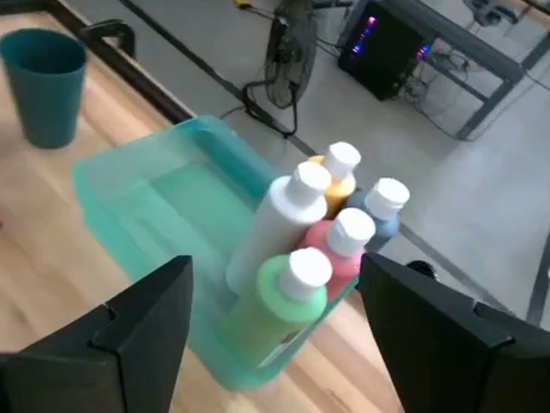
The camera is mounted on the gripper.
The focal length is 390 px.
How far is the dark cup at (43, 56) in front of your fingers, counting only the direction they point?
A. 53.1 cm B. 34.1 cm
B.
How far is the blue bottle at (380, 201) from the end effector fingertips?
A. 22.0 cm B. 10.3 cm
A.
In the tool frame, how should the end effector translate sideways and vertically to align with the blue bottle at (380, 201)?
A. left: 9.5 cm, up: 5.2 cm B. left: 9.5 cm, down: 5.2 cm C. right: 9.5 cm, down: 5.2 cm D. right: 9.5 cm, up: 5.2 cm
C.
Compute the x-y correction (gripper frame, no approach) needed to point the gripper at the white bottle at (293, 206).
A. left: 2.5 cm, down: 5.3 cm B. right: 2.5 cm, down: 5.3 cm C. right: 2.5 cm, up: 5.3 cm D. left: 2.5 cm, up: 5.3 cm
B.
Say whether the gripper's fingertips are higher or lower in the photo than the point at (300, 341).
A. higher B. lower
A.
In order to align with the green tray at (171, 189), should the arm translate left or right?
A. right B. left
B.
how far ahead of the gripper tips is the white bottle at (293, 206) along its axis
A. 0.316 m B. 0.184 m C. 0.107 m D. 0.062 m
B.
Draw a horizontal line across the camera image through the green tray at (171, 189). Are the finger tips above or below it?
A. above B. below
B.
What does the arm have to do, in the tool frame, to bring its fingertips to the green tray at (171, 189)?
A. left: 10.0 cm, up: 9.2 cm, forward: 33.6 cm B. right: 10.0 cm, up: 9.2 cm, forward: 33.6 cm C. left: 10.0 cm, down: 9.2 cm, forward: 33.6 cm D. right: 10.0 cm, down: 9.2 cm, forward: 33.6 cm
C.
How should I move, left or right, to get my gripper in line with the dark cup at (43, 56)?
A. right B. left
B.
